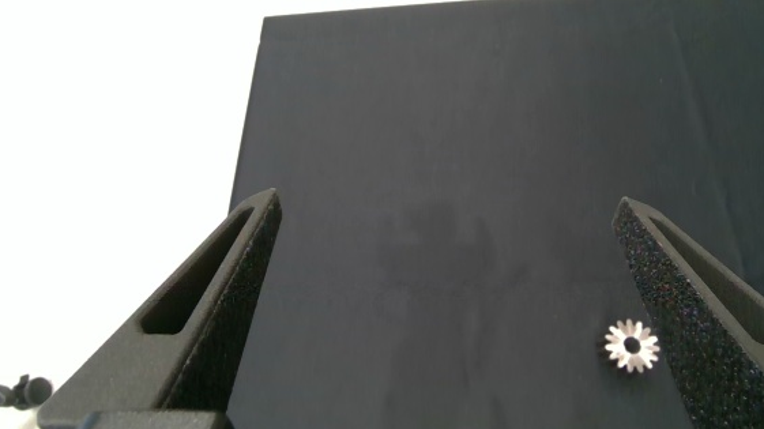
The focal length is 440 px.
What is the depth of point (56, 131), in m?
0.651
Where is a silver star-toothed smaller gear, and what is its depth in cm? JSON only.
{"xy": [633, 349], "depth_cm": 44.6}
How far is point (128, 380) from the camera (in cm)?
6.9
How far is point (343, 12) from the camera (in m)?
0.695
